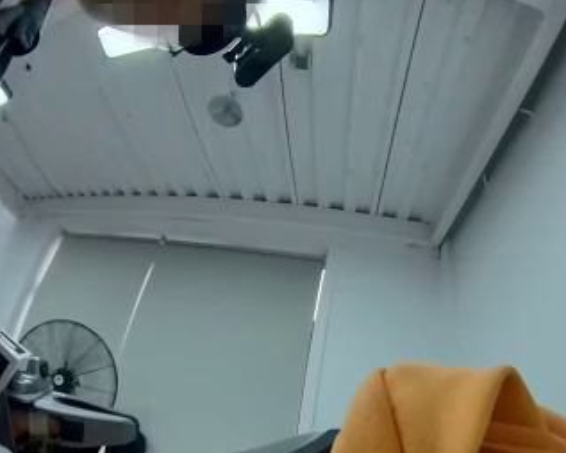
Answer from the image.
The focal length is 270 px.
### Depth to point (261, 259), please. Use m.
2.53 m

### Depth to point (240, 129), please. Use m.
2.06 m

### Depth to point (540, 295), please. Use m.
0.75 m

